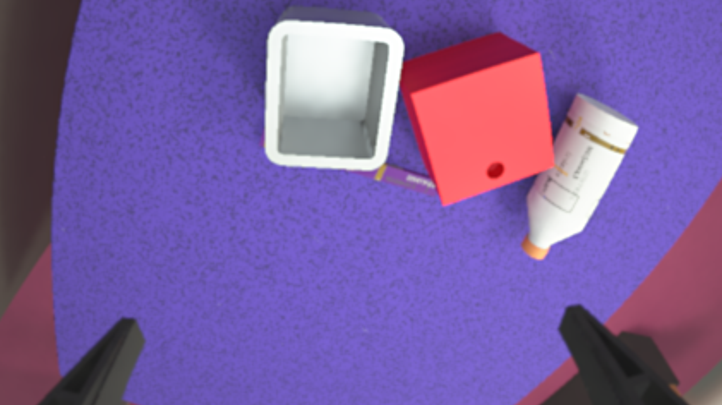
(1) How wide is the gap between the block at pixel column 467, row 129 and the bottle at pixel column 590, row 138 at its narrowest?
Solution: 1.2 inches
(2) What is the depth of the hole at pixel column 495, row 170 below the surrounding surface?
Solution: 0.6 inches
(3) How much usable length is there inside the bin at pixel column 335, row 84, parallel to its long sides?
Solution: 3.4 inches
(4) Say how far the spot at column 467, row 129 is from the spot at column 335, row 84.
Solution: 4.6 inches
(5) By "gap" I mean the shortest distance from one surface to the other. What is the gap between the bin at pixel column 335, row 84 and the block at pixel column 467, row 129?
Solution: 0.4 inches
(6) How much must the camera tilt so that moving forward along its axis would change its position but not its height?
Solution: 56 deg
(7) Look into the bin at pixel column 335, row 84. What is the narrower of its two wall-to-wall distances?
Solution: 2.8 inches
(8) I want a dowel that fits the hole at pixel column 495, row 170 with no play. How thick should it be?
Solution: 0.6 inches
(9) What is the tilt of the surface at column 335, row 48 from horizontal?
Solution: 0 deg
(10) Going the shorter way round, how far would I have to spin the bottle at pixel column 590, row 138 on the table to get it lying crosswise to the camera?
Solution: 73 deg
